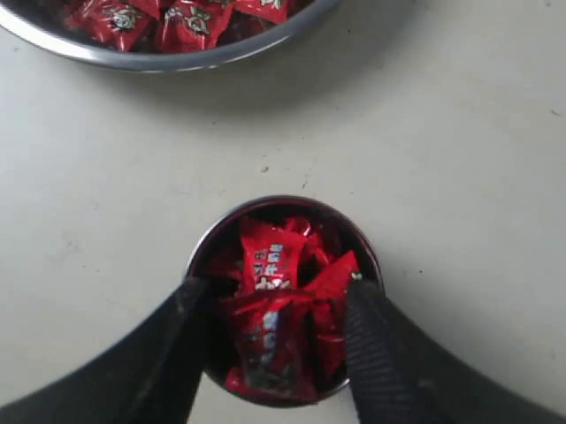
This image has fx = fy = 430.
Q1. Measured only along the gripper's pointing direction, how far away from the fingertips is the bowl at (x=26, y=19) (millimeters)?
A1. Close to 101 mm.

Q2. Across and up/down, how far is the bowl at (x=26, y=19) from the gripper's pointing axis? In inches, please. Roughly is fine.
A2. Shift 4 in left and 3 in up.

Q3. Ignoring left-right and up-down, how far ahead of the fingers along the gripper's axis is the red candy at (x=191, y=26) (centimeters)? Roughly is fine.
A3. About 12 cm.

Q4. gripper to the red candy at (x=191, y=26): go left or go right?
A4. Hmm, left.

